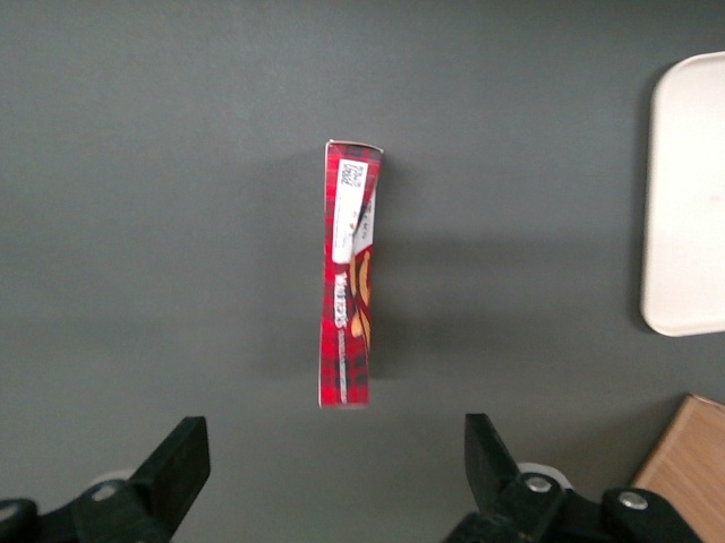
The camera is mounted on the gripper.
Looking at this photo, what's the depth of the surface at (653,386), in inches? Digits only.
18.5
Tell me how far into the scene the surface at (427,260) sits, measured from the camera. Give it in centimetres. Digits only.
42.5
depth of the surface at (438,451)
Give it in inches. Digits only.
19.1
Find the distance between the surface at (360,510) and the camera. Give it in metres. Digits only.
0.506
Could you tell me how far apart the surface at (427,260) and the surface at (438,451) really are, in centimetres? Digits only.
21.9
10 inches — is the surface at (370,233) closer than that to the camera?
no
